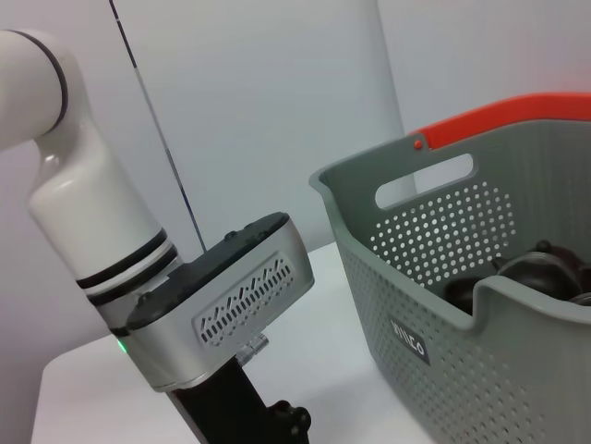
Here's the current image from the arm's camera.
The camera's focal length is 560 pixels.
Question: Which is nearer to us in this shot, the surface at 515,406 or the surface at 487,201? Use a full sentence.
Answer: Looking at the surface at 515,406 and the surface at 487,201, the camera sits closer to the surface at 515,406.

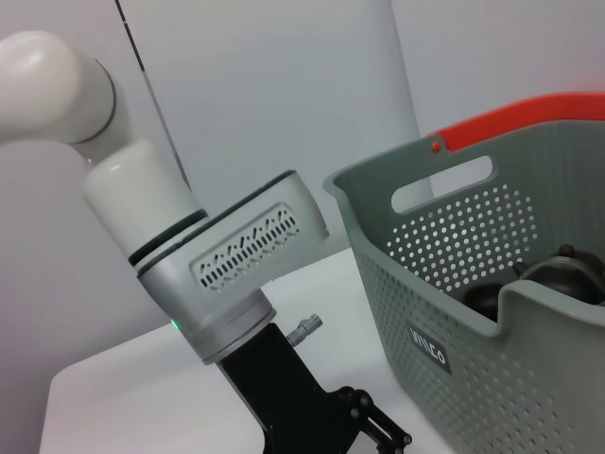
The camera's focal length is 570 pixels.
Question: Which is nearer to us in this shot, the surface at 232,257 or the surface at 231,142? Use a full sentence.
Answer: Looking at the surface at 232,257 and the surface at 231,142, the camera sits closer to the surface at 232,257.

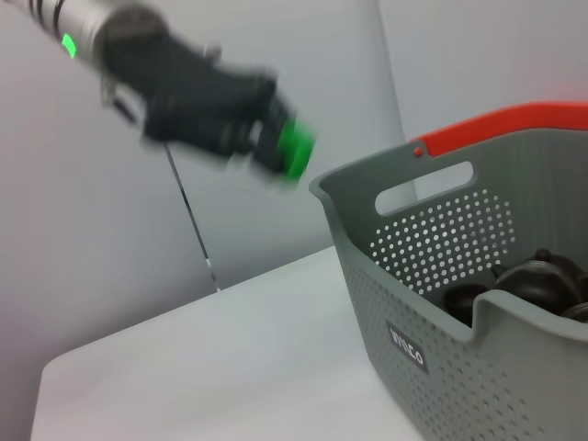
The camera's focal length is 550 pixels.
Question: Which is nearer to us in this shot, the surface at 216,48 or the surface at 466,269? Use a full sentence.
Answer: Looking at the surface at 216,48 and the surface at 466,269, the camera sits closer to the surface at 466,269.

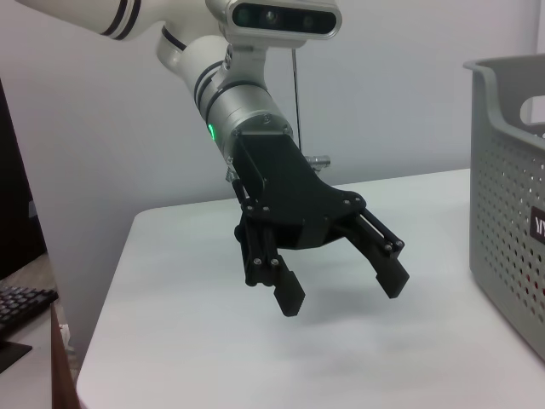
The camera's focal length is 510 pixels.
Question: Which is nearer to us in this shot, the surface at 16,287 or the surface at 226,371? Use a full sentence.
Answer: Looking at the surface at 16,287 and the surface at 226,371, the camera sits closer to the surface at 226,371.

